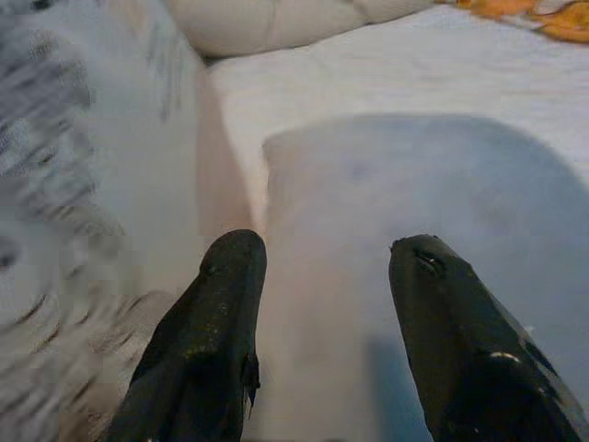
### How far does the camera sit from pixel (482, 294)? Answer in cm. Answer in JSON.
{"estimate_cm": 7}

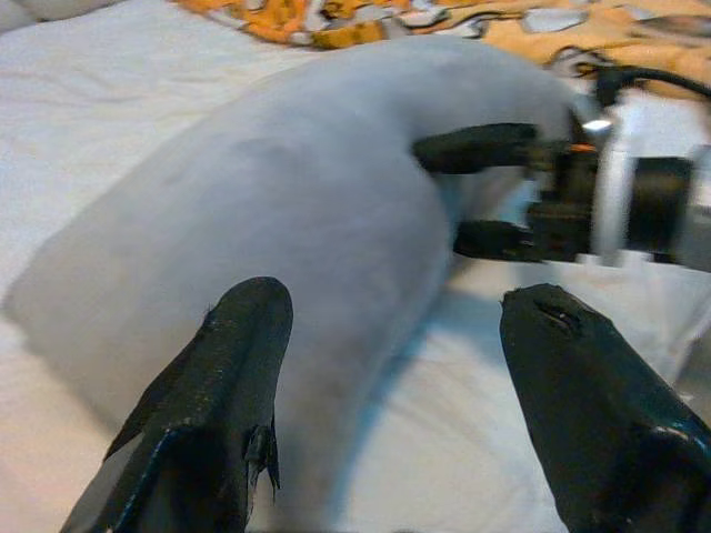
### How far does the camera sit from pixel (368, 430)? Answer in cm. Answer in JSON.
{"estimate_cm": 28}

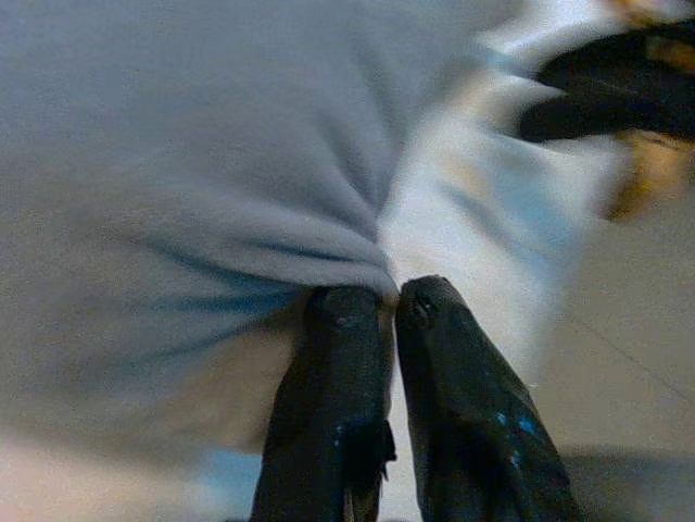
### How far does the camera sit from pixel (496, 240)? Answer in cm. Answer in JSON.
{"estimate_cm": 25}

